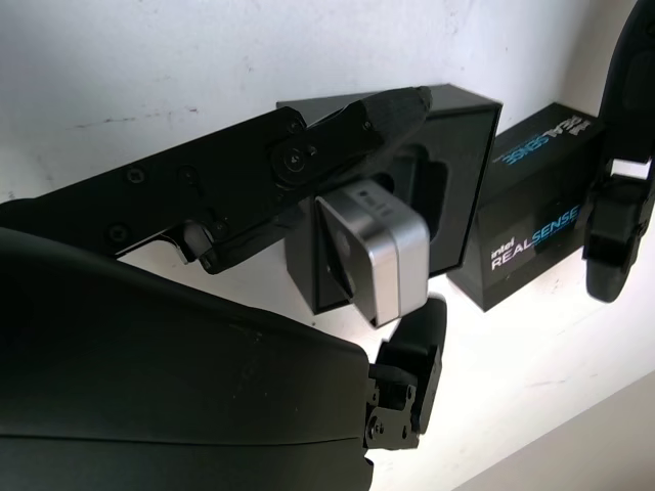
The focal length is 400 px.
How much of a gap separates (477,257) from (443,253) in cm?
3.2

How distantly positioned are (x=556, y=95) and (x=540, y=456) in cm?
65.3

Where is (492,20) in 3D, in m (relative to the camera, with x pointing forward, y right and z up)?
(0.184, 0.072, 0.104)

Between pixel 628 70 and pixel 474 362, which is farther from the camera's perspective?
pixel 474 362

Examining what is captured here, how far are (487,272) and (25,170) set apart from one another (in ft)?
0.71

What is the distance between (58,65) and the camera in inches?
4.99

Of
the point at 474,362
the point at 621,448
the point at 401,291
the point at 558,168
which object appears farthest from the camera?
the point at 621,448

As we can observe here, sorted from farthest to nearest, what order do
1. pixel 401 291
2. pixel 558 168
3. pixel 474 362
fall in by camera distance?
pixel 474 362
pixel 558 168
pixel 401 291

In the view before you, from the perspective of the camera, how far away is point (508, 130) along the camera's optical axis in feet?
0.74

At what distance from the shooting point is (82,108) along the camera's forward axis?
0.14 metres

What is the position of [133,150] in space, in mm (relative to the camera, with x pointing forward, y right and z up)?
(150, -76, 36)

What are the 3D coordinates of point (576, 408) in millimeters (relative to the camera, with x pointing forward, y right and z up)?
(676, 408, -276)

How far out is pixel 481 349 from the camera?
0.38m

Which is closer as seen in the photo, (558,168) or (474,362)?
(558,168)

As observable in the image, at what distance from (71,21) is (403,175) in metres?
0.13

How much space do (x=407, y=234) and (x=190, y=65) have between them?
0.319 feet

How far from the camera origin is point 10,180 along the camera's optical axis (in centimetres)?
13.8

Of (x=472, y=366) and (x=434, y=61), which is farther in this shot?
(x=472, y=366)

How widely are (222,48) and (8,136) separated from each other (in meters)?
0.08

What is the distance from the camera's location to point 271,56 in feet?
0.50

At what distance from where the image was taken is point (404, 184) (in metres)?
0.18

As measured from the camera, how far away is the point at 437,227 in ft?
0.61

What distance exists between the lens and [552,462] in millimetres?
658
